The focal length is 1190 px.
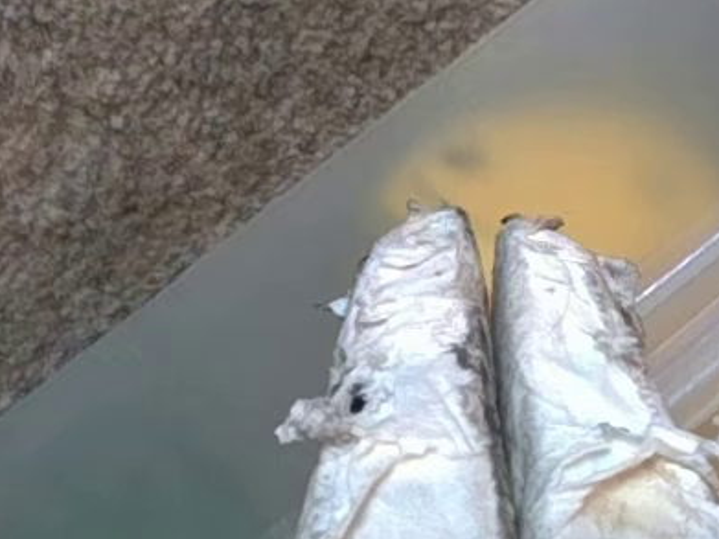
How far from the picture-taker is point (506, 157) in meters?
0.20

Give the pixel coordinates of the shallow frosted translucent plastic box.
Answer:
(182, 458)

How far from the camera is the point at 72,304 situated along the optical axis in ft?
0.65

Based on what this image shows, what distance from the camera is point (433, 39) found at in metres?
0.20

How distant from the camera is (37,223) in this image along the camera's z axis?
0.19 meters

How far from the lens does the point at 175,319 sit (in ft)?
0.66

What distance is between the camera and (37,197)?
190mm

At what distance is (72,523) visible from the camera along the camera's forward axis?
209 millimetres

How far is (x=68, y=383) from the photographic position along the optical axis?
0.661ft
